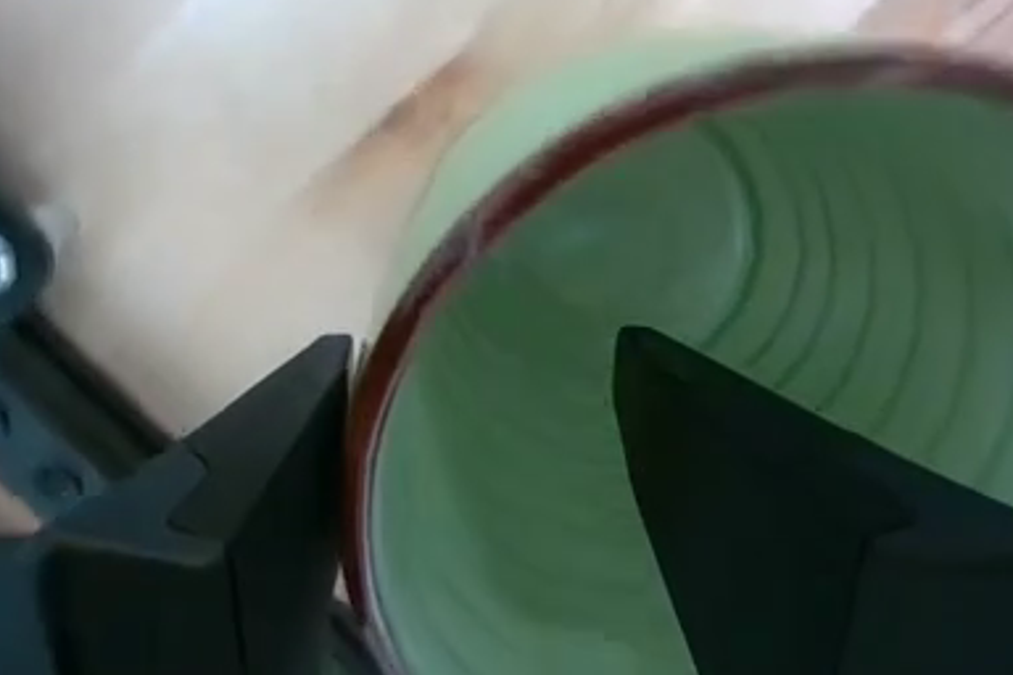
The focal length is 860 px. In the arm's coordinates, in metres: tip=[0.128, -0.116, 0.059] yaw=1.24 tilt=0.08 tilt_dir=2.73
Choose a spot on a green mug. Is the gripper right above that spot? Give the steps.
Green mug: pixel (782, 175)
Going straight down, the gripper lands at: (447, 209)
Error right in the picture ≈ 0.062 m
Error up in the picture ≈ 0.013 m
Picture right, in the arm's axes = (cos(yaw), sin(yaw)) = (cos(1.24), sin(1.24)) = (0.325, 0.946)
Picture up, in the arm's axes = (-sin(yaw), cos(yaw)) = (-0.946, 0.325)
Move = error right * picture right + error up * picture up = 0.062 * (0.325, 0.946) + 0.013 * (-0.946, 0.325) = (0.008, 0.063) m
Target = tip + move = (0.128, -0.116) + (0.008, 0.063) = (0.136, -0.053) m
Length of the move = sqrt(0.008^2 + 0.063^2) = 0.064 m
Lined up (within 0.02 m)? 0.064 >= 0.02, so no
